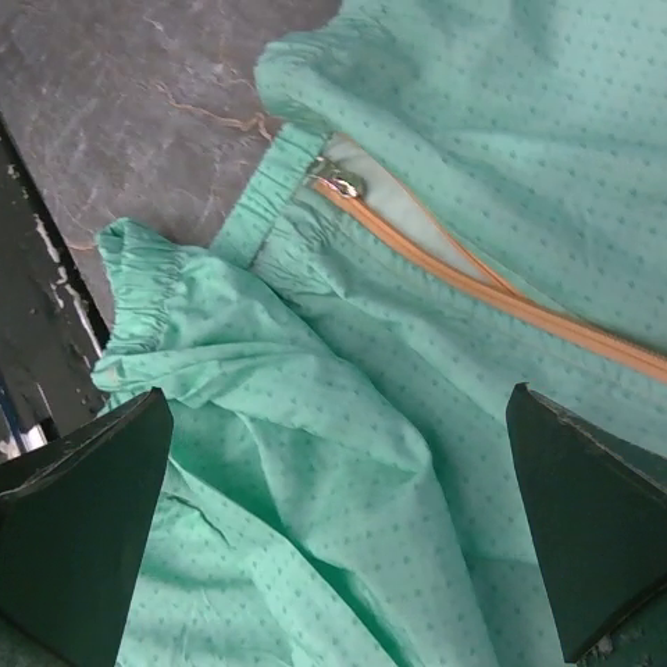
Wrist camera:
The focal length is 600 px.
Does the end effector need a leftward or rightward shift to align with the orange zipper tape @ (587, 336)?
right
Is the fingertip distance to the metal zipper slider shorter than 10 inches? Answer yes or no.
Yes
